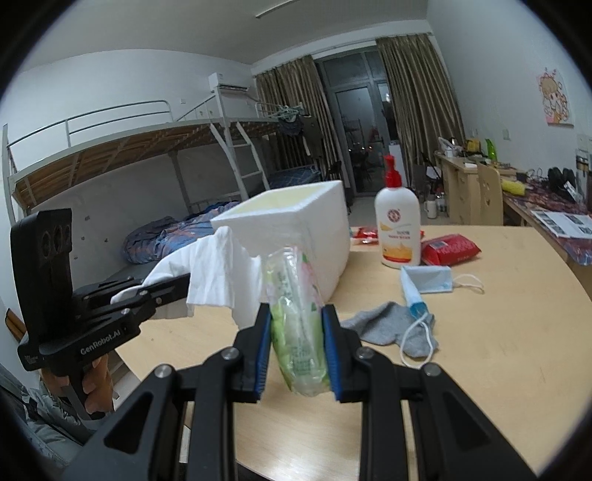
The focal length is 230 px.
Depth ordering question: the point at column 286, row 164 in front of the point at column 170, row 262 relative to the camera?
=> No.
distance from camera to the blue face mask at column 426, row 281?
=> The estimated depth of the blue face mask at column 426, row 281 from the camera is 30.0 cm.
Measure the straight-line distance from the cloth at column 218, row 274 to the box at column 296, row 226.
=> The segment joining the cloth at column 218, row 274 and the box at column 296, row 226 has a length of 12.8 cm.
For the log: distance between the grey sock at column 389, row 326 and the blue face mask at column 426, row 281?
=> The real-world distance between the grey sock at column 389, row 326 and the blue face mask at column 426, row 281 is approximately 10.0 cm.
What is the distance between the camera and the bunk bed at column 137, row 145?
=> The distance from the camera to the bunk bed at column 137, row 145 is 141.5 cm.
